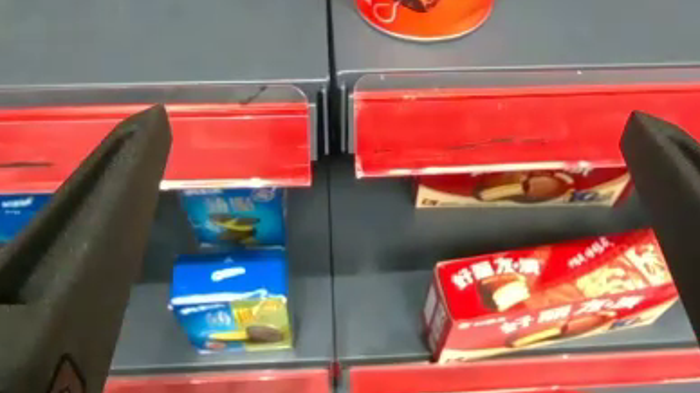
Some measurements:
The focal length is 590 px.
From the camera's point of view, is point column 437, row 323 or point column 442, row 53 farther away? Point column 437, row 323 is more distant.
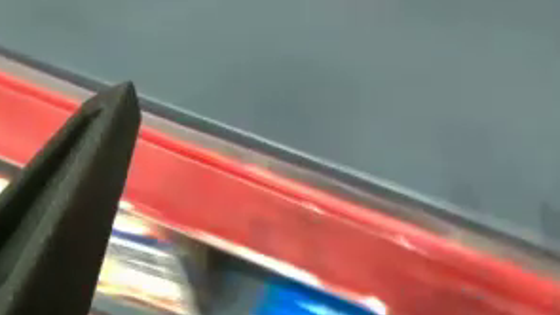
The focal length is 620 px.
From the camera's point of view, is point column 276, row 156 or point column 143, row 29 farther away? Point column 143, row 29 is more distant.
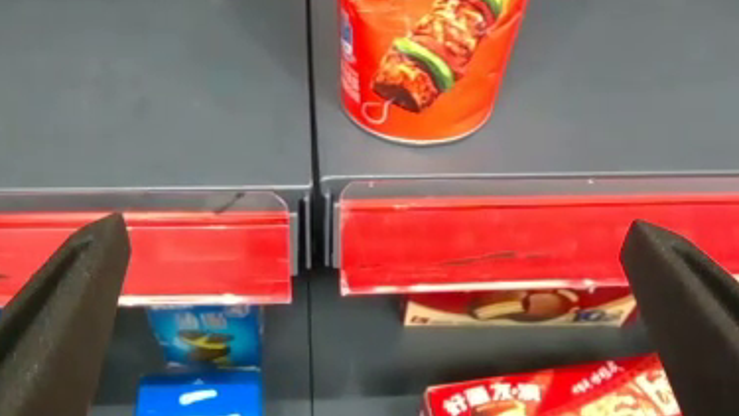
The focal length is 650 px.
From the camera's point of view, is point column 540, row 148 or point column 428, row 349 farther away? Point column 428, row 349 is more distant.
